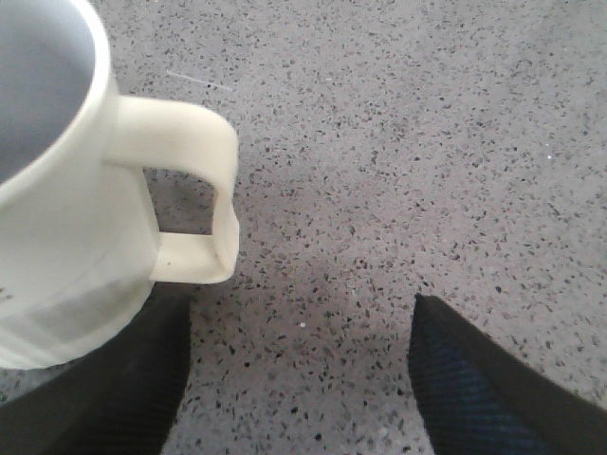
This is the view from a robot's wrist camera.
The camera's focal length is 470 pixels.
(1) Estimate the true distance between point (380, 264) and point (61, 343). In cm, please. Leave out the unit.
Solution: 11.5
(2) Report the depth value at point (443, 354). In cm, please. Leave out the unit.
Solution: 9.5
(3) If I drew a straight line from point (92, 132) to point (46, 368), how long would it be in cm? Leave out the unit.
Solution: 10.4
(4) Give me the depth of point (380, 264). In cm, please. Leave out the unit.
Solution: 18.6
(5) Which is at a greater distance from the camera, point (534, 93) or point (92, 132)?
Solution: point (534, 93)
(6) What's the depth of point (46, 368) in this frame in cm? Leave out the unit.
Solution: 15.8
(7) distance from camera to point (74, 122) in cm? Leave out the unit.
Solution: 8.9
